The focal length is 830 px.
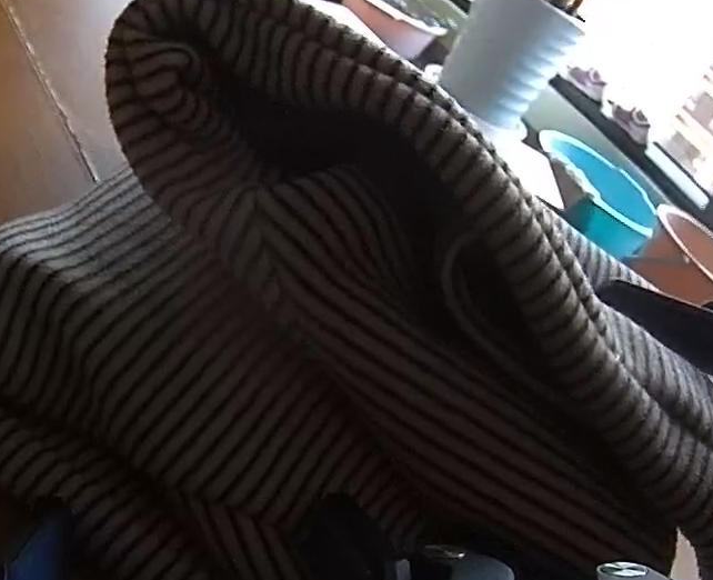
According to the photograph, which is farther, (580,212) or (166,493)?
(580,212)

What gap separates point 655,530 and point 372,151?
8.9 cm

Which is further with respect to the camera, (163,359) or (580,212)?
(580,212)

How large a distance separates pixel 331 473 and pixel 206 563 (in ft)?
0.094

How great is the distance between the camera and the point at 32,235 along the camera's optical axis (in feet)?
0.505

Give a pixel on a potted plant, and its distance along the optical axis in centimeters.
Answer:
(512,51), 195.4 centimeters

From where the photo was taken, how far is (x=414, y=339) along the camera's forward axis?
14.7cm

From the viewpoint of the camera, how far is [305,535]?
5.65 inches

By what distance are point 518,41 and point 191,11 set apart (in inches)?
75.99

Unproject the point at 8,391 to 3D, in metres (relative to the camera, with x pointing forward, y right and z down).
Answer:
(0.143, -0.064, 0.019)

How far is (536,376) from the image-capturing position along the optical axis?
0.148m

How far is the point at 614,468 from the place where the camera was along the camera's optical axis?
0.151 meters

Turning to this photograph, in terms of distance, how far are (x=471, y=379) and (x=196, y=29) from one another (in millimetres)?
79

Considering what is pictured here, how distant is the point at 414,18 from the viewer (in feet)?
7.654

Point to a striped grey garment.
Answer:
(294, 275)

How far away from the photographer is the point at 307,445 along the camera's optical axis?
148 mm

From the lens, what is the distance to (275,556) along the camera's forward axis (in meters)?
0.143

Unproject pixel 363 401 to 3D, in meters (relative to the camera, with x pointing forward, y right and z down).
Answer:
(0.146, 0.001, 0.019)

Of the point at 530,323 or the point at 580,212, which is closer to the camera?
the point at 530,323
